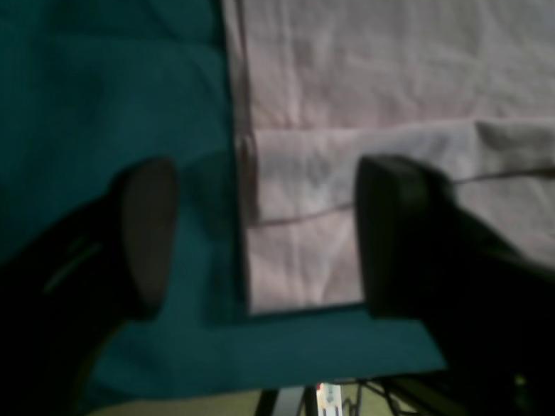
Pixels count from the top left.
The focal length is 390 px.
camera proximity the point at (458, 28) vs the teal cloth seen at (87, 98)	The teal cloth seen at (87, 98).
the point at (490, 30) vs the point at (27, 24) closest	The point at (27, 24).
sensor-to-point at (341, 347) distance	8.0 inches.
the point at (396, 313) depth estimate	3.4 inches.
